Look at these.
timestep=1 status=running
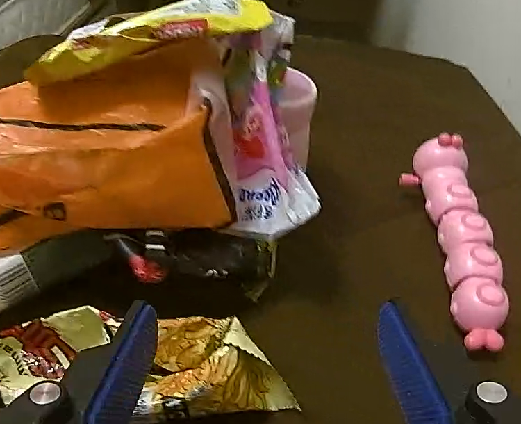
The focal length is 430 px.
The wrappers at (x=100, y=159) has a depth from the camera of 6.4 inches.
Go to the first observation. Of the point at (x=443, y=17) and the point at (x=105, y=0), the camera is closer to the point at (x=443, y=17).
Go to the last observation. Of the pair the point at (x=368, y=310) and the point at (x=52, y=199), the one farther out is the point at (x=368, y=310).
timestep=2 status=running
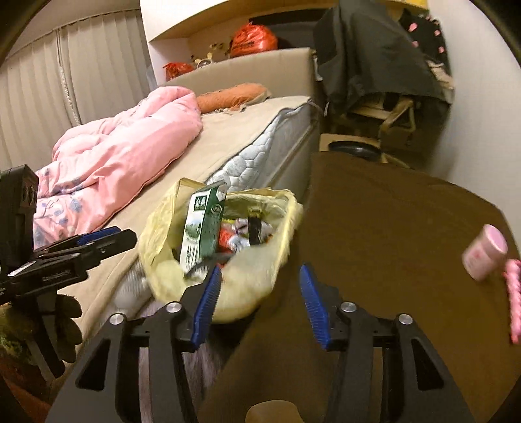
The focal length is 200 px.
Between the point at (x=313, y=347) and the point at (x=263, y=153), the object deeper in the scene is the point at (x=263, y=153).
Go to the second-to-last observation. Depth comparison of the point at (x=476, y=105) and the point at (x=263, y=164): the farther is the point at (x=476, y=105).
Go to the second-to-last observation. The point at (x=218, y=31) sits 6.9 inches from the camera.
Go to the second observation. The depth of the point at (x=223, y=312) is 6.8 inches.
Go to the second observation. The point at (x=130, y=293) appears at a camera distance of 10.0 inches.
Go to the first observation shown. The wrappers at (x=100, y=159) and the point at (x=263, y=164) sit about 2.7 inches from each other.
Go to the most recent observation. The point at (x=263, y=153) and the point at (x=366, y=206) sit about 13.6 inches from each other.
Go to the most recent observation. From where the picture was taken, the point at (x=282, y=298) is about 7.7 inches away.
